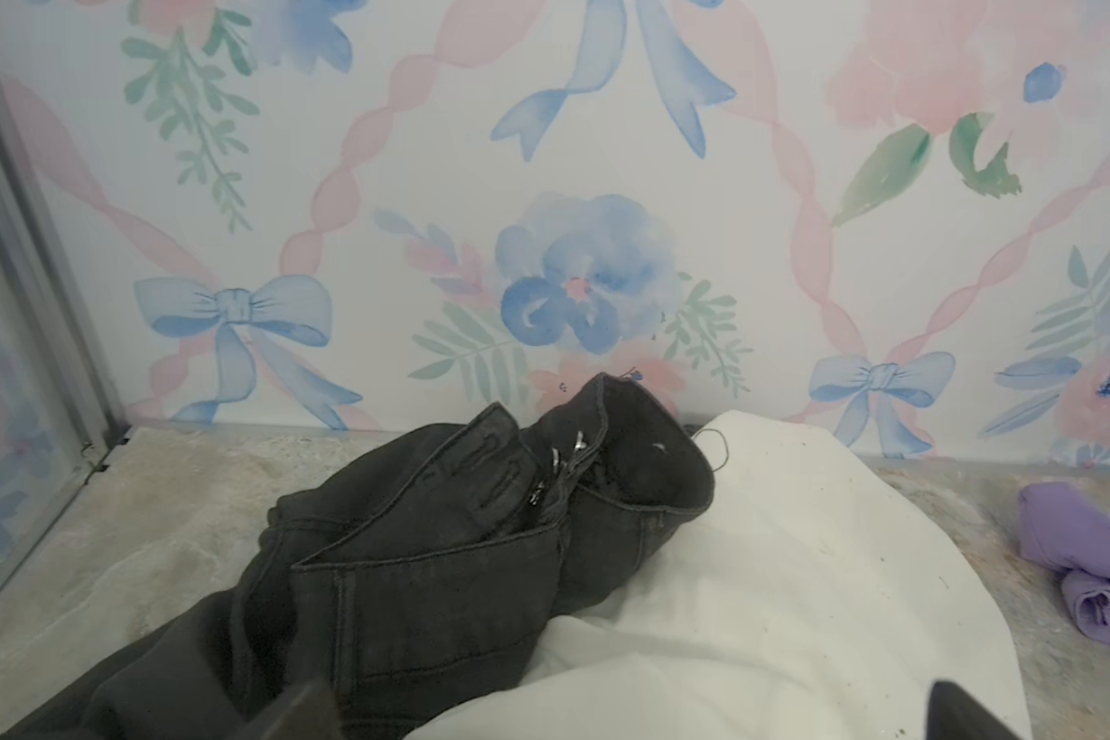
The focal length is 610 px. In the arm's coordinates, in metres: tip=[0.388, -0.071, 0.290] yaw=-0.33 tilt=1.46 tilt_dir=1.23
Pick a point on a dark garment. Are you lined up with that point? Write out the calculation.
Dark garment: at (485, 527)
Spot straight below the gripper: below the image
Error right in the image ≈ -0.049 m
Error up in the image ≈ 0.171 m
Image right, in the arm's axes = (cos(yaw), sin(yaw)) = (cos(-0.33), sin(-0.33)) = (0.946, -0.324)
Image up, in the arm's axes = (-sin(yaw), cos(yaw)) = (0.324, 0.946)
Move = error right × image right + error up × image up = -0.049 × (0.946, -0.324) + 0.171 × (0.324, 0.946) = (0.009, 0.178) m
Goal = tip + move = (0.388, -0.071) + (0.009, 0.178) = (0.397, 0.107) m
Distance to move = √(0.009² + 0.178²) = 0.178 m
Lined up (within 0.02 m)? 0.178 ≥ 0.02, so no
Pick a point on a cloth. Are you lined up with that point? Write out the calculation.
Cloth: at (786, 625)
Spot straight below the gripper: below the image
Error right in the image ≈ 0.129 m
Error up in the image ≈ 0.170 m
Image right, in the arm's axes = (cos(yaw), sin(yaw)) = (cos(-0.33), sin(-0.33)) = (0.946, -0.324)
Image up, in the arm's axes = (-sin(yaw), cos(yaw)) = (0.324, 0.946)
Move = error right × image right + error up × image up = 0.129 × (0.946, -0.324) + 0.170 × (0.324, 0.946) = (0.177, 0.119) m
Goal = tip + move = (0.388, -0.071) + (0.177, 0.119) = (0.565, 0.048) m
Distance to move = √(0.177² + 0.119²) = 0.213 m
Lined up (within 0.02 m)? 0.213 ≥ 0.02, so no
